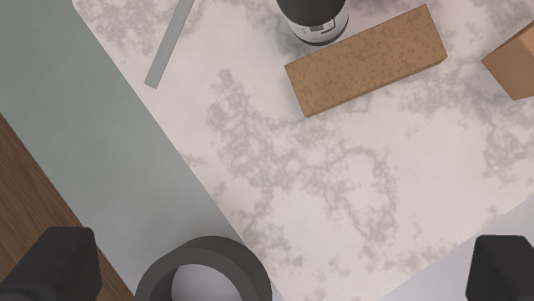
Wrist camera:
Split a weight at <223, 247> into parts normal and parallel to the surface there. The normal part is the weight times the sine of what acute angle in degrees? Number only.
0
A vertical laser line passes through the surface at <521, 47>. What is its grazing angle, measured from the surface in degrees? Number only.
1
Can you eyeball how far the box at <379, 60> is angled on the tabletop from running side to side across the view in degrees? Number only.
22
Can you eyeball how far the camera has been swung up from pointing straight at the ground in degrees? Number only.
10
